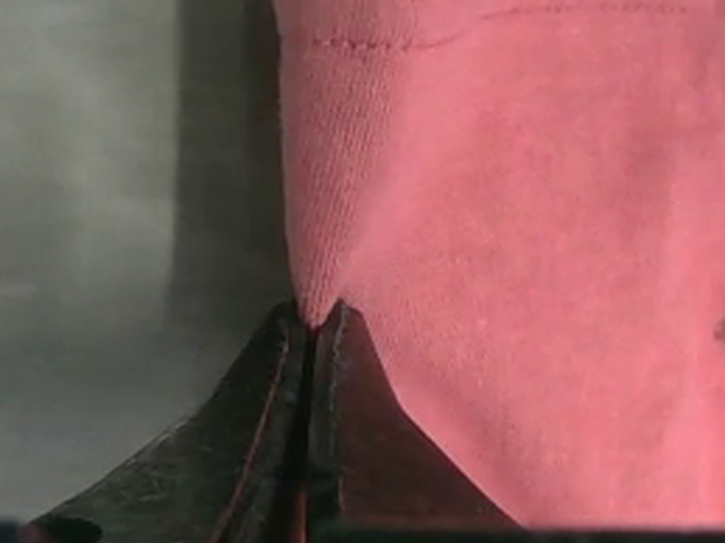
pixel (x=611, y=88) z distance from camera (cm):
17.1
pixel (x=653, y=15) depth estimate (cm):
16.9
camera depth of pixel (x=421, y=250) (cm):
16.4
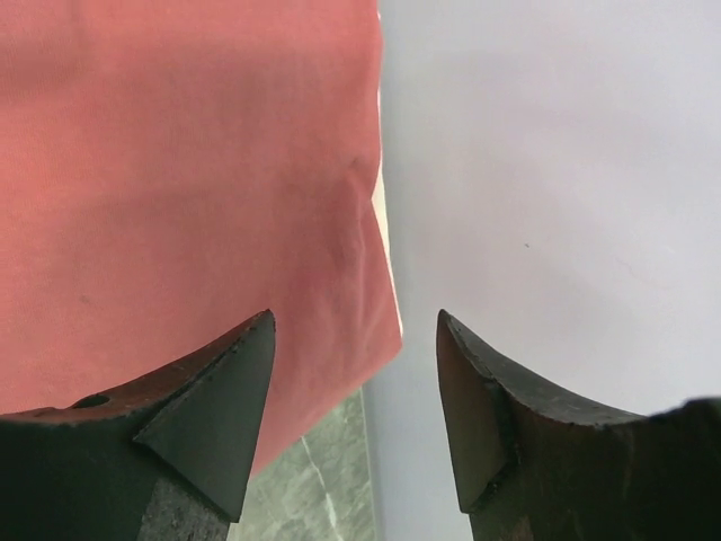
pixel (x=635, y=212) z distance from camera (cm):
18.9
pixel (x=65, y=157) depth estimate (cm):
13.3
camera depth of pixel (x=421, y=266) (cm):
28.4
